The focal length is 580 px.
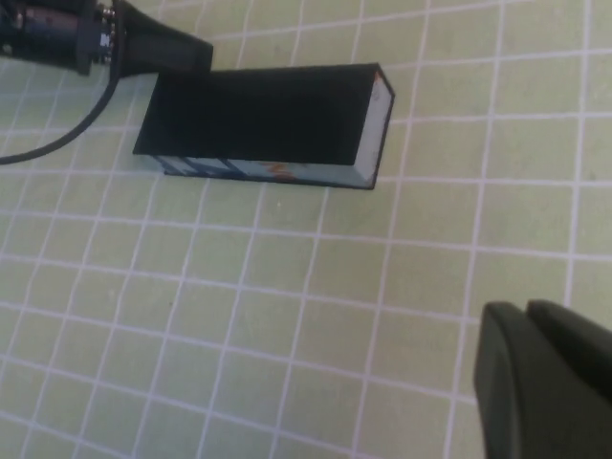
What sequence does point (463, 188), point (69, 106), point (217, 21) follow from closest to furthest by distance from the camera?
1. point (463, 188)
2. point (217, 21)
3. point (69, 106)

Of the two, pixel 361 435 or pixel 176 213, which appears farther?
pixel 176 213

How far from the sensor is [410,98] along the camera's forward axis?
1.261ft

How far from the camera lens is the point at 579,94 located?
33.5 centimetres

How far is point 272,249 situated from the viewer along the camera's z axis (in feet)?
1.27

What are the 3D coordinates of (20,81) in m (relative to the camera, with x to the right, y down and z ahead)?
(-0.292, -0.165, 0.603)

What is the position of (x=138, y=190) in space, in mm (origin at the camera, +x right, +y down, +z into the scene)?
(-133, -41, 465)

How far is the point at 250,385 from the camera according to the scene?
0.36 m

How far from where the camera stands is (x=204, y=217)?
1.374 ft

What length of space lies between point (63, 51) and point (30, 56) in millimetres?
22

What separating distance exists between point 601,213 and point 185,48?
0.942 feet

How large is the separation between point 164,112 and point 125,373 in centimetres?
18.9

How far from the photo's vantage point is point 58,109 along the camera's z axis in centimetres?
55.8

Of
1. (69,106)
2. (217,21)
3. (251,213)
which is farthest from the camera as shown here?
(69,106)

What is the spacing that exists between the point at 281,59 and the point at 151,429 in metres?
0.28

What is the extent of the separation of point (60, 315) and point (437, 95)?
1.059ft

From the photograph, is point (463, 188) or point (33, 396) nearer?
point (463, 188)

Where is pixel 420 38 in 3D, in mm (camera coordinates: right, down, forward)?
(79, -138, 397)

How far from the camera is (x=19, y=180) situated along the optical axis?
0.54m

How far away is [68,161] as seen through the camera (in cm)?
52.2

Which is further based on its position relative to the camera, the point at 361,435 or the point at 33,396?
the point at 33,396

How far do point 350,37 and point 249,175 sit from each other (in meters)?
0.13

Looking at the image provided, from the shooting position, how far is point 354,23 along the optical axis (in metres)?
0.43
